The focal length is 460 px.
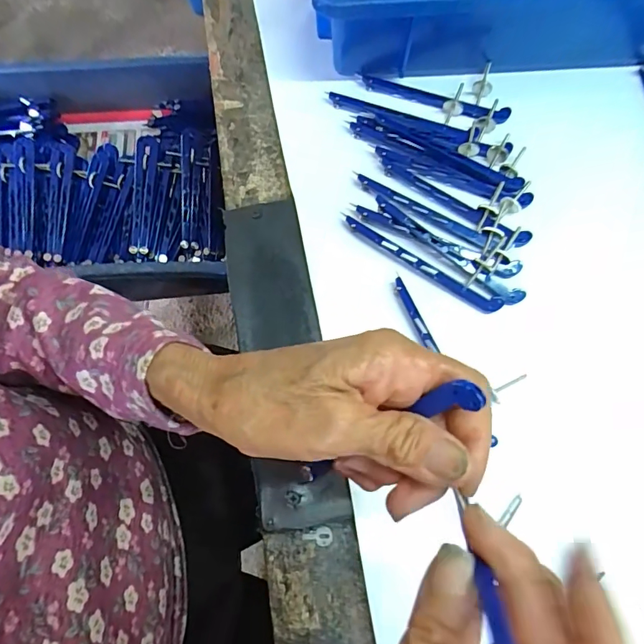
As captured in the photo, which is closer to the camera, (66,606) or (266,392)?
(266,392)

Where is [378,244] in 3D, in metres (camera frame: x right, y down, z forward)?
(0.039, -0.054, 0.319)

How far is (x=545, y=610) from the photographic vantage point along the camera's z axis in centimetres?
12.9

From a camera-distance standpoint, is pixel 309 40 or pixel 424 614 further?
pixel 309 40

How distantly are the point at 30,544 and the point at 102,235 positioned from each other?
0.342m

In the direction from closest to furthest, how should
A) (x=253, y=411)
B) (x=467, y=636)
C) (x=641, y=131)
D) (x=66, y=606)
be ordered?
1. (x=467, y=636)
2. (x=253, y=411)
3. (x=66, y=606)
4. (x=641, y=131)

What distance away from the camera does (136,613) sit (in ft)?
0.814

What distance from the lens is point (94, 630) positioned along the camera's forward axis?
22.2cm

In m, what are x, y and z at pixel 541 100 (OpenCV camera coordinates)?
(0.177, -0.179, 0.367)

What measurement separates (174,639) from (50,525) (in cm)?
14.4

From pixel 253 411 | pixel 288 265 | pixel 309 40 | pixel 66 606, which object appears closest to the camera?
pixel 253 411

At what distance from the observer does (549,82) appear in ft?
1.241

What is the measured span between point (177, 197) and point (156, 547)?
0.339 meters

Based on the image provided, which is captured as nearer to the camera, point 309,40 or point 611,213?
point 611,213

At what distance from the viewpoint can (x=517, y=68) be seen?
37.8 centimetres

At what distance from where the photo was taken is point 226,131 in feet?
1.208

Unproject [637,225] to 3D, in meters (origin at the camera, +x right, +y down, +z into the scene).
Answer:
(0.240, -0.073, 0.347)

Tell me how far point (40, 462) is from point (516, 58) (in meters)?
0.433

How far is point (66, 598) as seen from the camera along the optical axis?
0.219 m

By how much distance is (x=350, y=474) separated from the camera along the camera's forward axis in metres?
0.194

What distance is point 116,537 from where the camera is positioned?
25.9 centimetres

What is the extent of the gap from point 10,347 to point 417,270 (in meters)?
0.244

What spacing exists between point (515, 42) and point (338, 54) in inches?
5.40
